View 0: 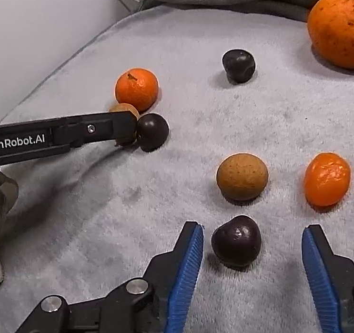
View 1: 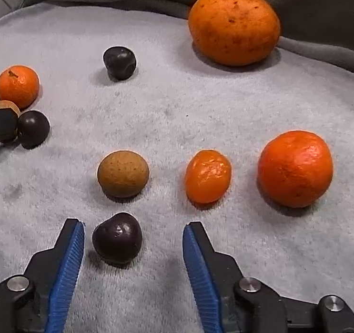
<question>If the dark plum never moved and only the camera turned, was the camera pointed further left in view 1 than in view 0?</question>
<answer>No</answer>
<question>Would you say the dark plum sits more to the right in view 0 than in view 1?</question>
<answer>Yes</answer>
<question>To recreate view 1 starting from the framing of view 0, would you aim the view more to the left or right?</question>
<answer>Right</answer>
